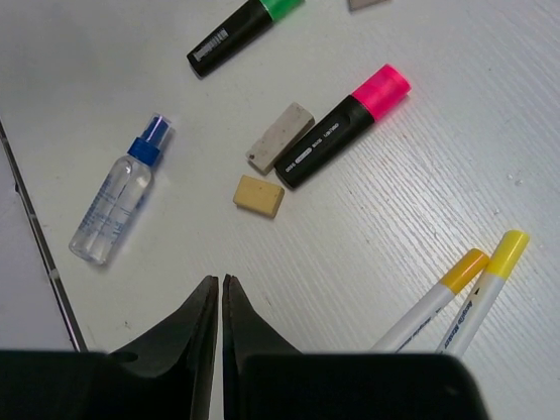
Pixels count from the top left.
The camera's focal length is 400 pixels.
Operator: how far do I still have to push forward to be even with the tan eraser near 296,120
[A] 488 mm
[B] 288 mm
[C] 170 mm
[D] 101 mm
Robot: [C]
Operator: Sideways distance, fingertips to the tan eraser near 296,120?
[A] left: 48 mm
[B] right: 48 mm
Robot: [B]
